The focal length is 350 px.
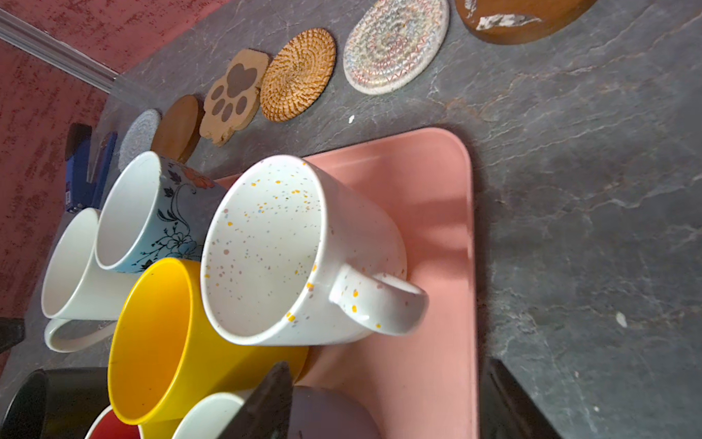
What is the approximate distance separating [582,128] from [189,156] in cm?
44.2

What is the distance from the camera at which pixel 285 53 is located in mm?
391

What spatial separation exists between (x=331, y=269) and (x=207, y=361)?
0.290 ft

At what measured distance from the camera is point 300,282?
257 millimetres

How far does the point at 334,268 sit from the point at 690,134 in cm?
18.7

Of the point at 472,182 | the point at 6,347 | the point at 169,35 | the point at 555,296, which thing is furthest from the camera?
the point at 169,35

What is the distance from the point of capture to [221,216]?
0.687 feet

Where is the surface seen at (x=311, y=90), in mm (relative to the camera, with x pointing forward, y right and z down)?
(342, -39, -122)

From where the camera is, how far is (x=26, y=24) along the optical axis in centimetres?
68.5

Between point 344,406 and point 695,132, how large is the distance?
9.05 inches

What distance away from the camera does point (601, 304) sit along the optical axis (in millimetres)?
166

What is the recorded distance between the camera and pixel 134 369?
0.754 ft

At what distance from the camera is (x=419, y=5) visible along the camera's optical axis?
0.923 feet

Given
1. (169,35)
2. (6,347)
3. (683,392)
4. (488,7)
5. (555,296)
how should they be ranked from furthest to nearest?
(169,35), (6,347), (488,7), (555,296), (683,392)

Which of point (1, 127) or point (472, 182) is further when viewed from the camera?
point (1, 127)

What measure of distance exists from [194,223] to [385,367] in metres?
0.161

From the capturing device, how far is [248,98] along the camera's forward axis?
408mm

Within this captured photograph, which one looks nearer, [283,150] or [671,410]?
[671,410]

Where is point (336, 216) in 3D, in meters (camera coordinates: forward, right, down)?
(0.166, -0.006, -0.002)

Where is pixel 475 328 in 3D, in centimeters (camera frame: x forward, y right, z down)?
(19.3, 6.9, 5.6)

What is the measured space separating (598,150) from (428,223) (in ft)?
0.352

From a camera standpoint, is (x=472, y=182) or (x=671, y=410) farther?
(x=472, y=182)

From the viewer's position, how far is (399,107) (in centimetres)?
27.7
